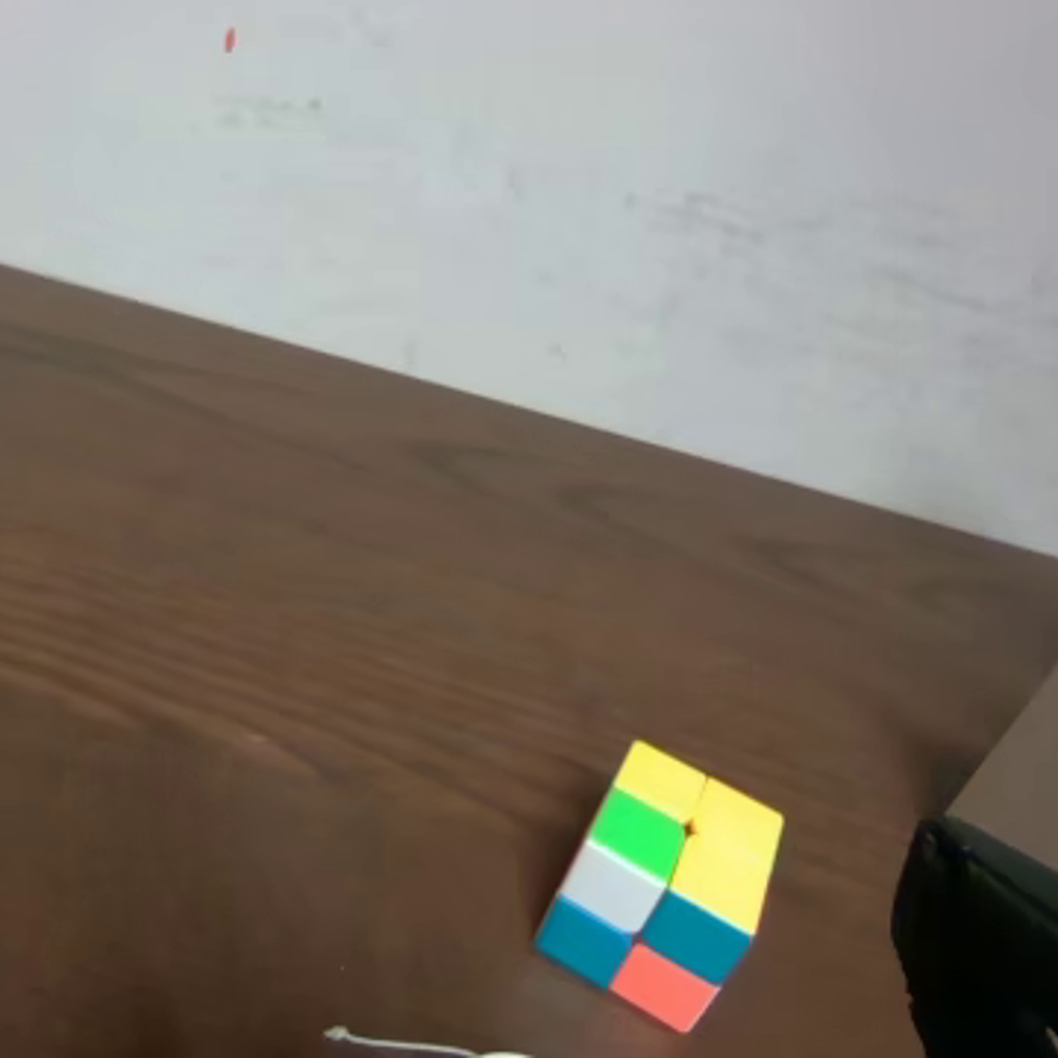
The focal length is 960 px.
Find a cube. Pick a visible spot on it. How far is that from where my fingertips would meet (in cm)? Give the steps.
Where the fingertips would meet: at (417, 869), depth ≈ 9.5 cm
Cube: at (650, 921), depth ≈ 26.0 cm
Ahead = object depth − fingertip depth = 26.0 − 9.5 = 16.5 cm
Right of the fingertips ≈ 6.2 cm
Down from the fingertips ≈ 7.3 cm
Total distance = √(ahead² + right² + down²) = √(16.5² + 6.2² + 7.3²) = 19.1 cm
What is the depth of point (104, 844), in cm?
28.1
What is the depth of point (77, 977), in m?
0.246
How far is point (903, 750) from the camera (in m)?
0.413
